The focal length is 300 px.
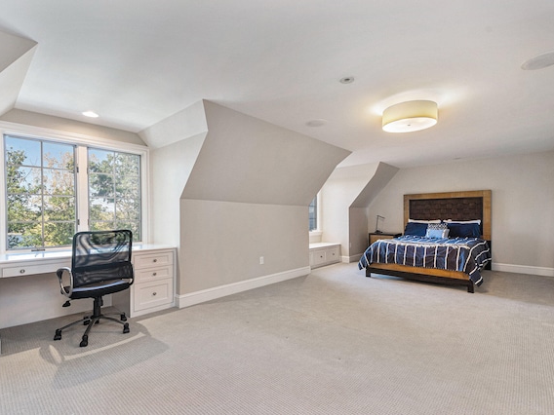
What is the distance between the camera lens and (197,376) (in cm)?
210

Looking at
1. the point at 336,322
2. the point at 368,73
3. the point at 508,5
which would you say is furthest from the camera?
the point at 336,322

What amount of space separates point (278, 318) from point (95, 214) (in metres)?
2.62

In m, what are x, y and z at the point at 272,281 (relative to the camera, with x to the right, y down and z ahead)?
(-0.07, 1.19, 4.84)

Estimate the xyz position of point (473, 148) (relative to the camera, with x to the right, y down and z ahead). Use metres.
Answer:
(3.38, -1.01, 5.09)

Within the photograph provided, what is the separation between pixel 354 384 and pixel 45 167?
385 cm

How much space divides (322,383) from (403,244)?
351 cm

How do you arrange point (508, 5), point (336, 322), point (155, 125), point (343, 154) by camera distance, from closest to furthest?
point (508, 5) < point (336, 322) < point (155, 125) < point (343, 154)

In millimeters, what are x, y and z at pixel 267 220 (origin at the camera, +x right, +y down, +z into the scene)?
(-146, 214, 4853)

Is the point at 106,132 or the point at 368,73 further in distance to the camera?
the point at 106,132

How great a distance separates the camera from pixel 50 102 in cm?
308

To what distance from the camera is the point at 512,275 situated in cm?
531

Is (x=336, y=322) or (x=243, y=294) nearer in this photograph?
(x=336, y=322)

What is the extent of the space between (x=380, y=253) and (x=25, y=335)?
4.73 meters

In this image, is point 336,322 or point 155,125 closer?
point 336,322

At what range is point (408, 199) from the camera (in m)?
6.84

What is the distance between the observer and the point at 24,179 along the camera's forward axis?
3309 mm

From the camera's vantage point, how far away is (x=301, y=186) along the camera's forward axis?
5164 mm

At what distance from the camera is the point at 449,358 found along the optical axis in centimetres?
231

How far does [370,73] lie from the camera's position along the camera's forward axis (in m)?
2.45

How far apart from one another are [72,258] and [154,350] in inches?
41.7

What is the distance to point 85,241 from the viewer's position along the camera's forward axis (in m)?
2.73

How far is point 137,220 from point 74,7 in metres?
2.92
